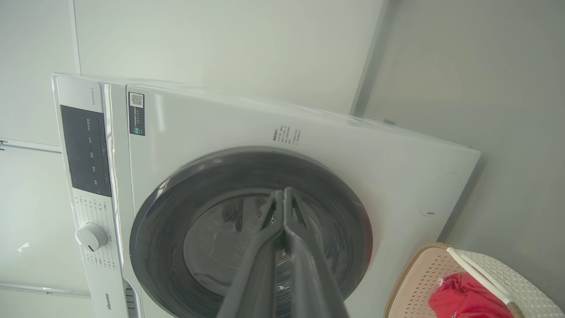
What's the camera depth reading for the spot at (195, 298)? 17.2 in
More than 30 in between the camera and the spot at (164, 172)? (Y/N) N
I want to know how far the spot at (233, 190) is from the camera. 13.7 in
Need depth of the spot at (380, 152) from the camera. 14.8 in
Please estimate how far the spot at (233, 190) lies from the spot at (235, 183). 0.5 in
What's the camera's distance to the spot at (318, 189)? 13.9 in
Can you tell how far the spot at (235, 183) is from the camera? 13.4 in
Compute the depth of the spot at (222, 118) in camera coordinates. 12.8 in
